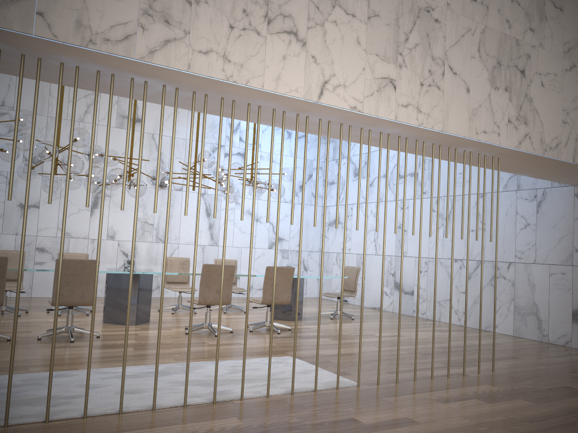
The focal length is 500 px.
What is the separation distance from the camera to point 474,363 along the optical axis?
605 cm

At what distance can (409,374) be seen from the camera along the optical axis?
5.31m

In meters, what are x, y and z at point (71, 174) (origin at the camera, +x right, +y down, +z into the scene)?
(-2.94, -0.57, 6.78)

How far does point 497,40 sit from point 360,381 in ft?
12.8

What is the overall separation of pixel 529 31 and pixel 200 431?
213 inches

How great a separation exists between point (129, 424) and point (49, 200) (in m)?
1.61

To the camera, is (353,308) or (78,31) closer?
(78,31)

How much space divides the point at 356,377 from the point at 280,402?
123cm

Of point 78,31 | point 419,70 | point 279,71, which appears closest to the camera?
point 78,31

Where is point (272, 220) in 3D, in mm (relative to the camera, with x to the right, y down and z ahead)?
(-434, 96, 13054)

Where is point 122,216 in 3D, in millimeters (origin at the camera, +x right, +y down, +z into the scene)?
(-3712, -6, 11140)

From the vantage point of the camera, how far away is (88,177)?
353cm

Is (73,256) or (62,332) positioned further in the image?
(73,256)

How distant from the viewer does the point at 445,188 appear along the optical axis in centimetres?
1009

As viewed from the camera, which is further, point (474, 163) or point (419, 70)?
point (474, 163)

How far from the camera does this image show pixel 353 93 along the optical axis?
4.40m

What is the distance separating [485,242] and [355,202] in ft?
13.1

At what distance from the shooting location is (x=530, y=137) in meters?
5.67

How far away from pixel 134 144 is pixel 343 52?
26.3 feet

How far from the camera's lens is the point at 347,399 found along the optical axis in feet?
14.0

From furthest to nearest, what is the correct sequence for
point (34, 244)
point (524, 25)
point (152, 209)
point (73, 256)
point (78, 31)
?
1. point (152, 209)
2. point (34, 244)
3. point (73, 256)
4. point (524, 25)
5. point (78, 31)

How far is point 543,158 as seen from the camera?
596cm

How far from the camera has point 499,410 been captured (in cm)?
421
